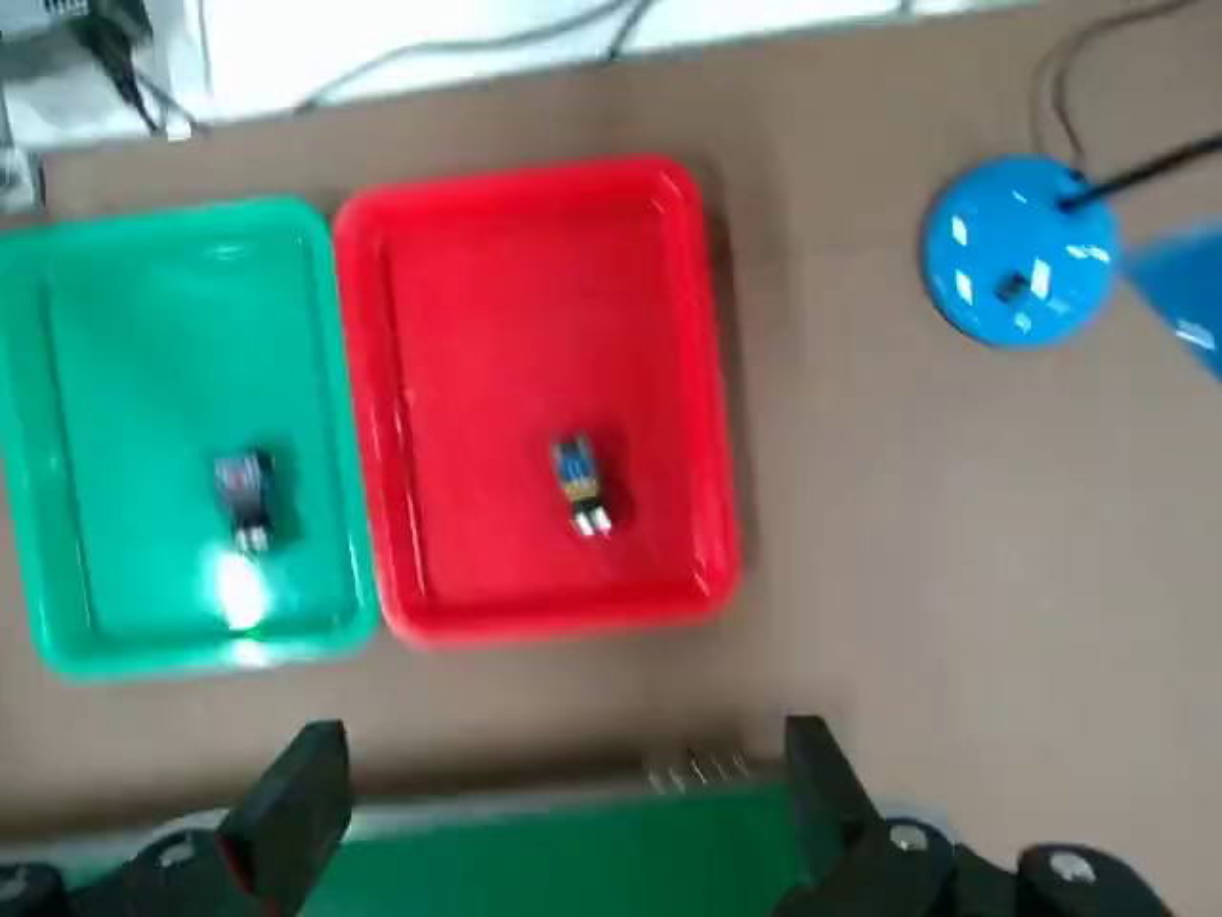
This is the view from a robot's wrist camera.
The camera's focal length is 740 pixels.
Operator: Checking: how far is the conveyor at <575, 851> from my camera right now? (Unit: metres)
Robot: 0.506 m.
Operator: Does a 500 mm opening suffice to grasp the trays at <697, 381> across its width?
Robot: Yes.
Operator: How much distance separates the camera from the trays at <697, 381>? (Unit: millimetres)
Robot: 533 mm.
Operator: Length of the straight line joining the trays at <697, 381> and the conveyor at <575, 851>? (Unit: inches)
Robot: 13.3 in.
